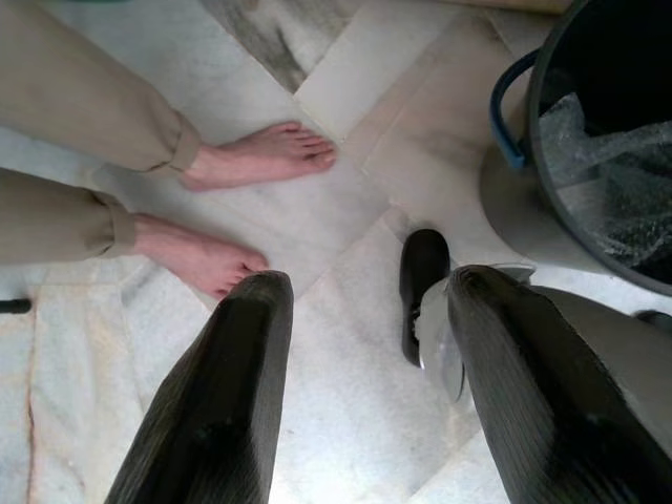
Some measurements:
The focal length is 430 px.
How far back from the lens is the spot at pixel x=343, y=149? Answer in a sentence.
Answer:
By my estimate, the spot at pixel x=343, y=149 is 67.6 centimeters from the camera.
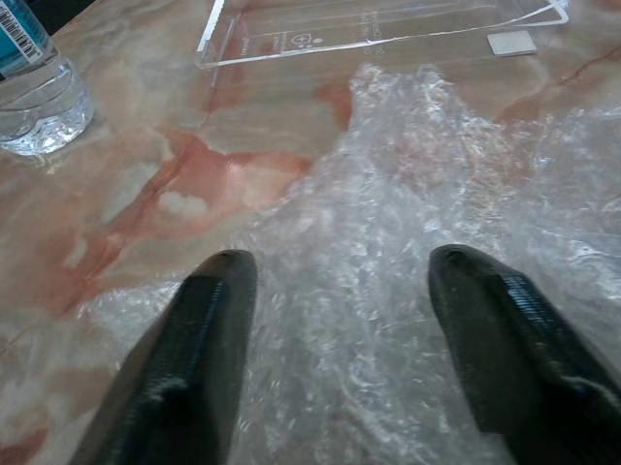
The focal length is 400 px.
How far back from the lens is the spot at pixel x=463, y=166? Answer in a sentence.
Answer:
By my estimate, the spot at pixel x=463, y=166 is 14.6 centimeters from the camera.
